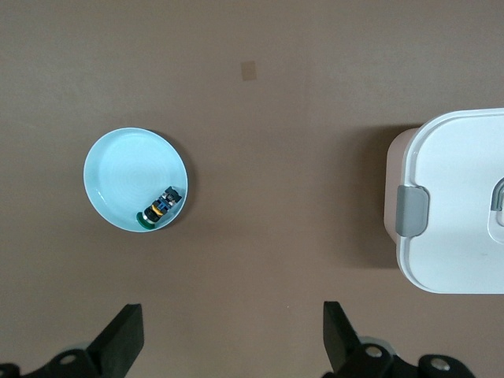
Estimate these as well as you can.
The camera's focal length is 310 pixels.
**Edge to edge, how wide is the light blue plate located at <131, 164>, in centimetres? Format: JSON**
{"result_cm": 18.3}

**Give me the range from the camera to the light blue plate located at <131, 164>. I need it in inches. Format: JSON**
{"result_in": 21.3}

